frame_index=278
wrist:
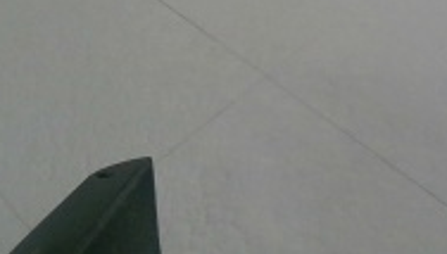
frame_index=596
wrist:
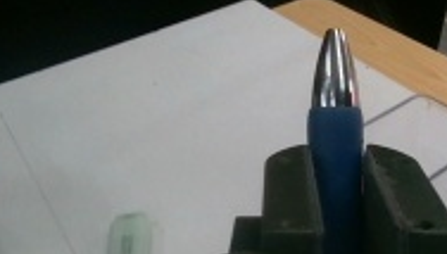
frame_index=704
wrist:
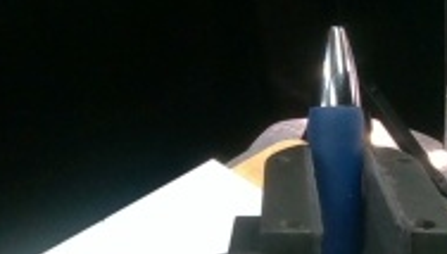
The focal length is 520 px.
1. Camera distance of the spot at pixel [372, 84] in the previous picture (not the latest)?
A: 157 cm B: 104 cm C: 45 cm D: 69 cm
C: 45 cm
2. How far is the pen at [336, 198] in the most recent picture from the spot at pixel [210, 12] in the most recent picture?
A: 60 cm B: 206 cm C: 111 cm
C: 111 cm
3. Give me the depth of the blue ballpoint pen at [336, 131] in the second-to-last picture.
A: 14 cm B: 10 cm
B: 10 cm
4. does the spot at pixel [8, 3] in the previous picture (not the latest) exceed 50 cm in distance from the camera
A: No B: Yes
B: Yes
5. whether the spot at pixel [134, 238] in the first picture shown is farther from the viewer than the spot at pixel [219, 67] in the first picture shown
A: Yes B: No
B: No
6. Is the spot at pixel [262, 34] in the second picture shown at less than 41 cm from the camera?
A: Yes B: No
B: No
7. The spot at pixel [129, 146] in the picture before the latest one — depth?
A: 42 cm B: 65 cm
A: 42 cm
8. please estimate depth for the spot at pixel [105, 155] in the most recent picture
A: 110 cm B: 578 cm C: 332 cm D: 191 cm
A: 110 cm
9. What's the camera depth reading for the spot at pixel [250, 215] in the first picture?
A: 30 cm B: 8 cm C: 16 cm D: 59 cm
C: 16 cm
